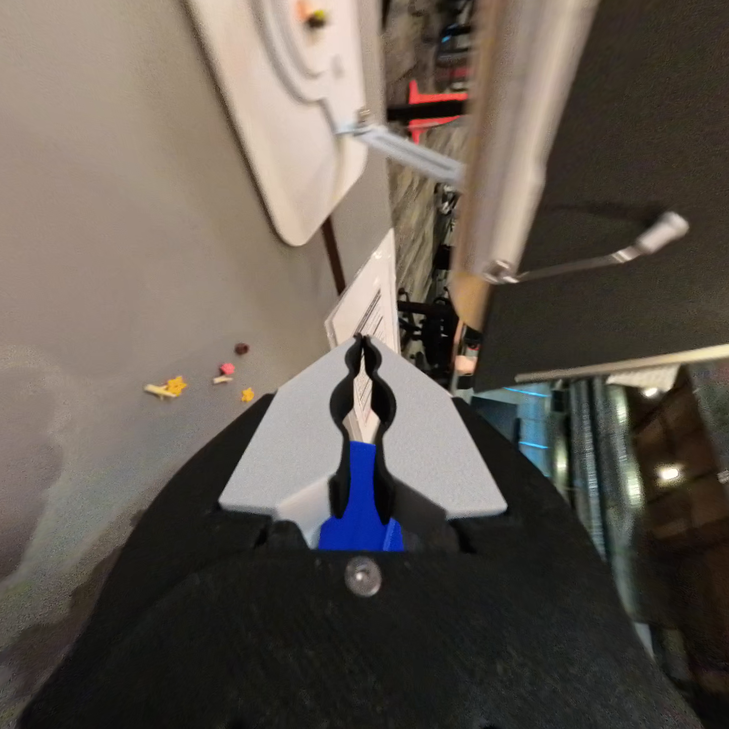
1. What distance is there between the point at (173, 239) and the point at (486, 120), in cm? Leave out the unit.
14.0
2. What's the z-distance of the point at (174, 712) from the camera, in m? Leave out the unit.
0.037
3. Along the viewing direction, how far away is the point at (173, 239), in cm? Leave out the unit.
14.0
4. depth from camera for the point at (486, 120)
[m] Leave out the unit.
0.116
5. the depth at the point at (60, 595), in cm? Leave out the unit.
12.4
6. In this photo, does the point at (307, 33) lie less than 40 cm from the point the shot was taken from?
Yes.
